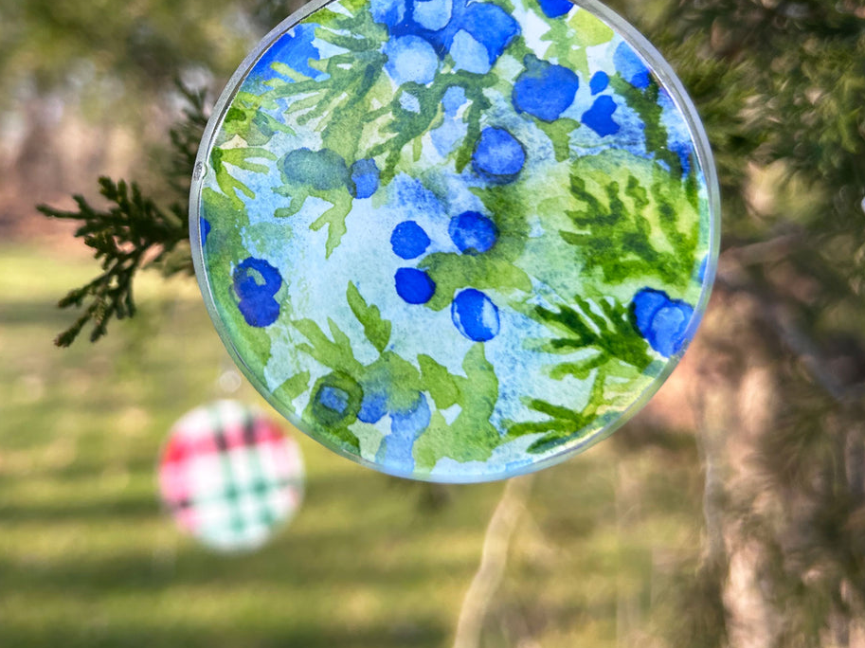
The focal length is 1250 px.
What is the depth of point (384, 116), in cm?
19.6
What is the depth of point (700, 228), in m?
0.192
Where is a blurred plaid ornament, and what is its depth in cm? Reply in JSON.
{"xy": [230, 476], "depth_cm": 54.9}
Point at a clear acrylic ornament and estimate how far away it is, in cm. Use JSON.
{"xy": [455, 201], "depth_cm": 19.5}
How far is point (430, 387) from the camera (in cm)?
19.9
